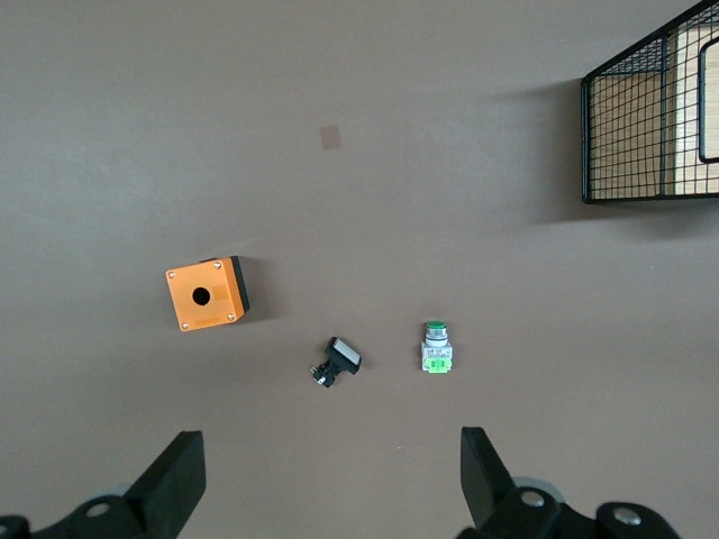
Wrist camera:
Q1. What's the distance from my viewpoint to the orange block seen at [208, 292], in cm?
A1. roughly 52.5 cm

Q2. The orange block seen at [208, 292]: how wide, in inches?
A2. roughly 3.4 in

